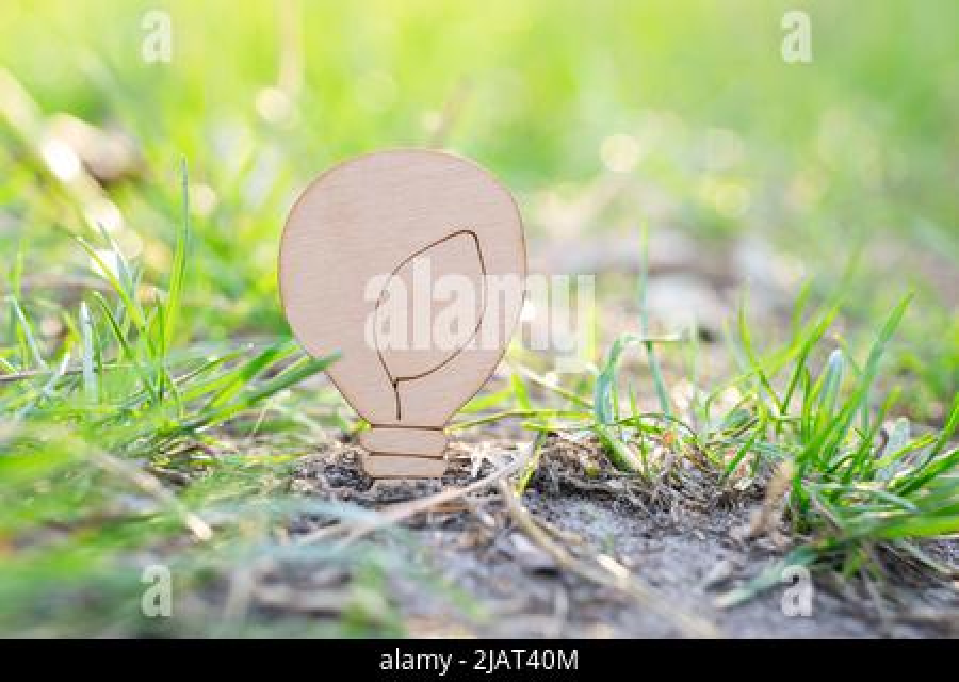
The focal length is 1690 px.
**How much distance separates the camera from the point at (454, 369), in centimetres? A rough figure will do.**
30 centimetres

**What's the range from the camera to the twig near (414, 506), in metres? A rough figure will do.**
0.28 metres

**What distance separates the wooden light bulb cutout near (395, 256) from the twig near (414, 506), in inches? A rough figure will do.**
2 inches

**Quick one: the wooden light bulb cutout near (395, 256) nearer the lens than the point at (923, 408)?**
Yes

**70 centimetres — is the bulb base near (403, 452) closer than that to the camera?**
Yes

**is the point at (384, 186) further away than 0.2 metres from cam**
Yes

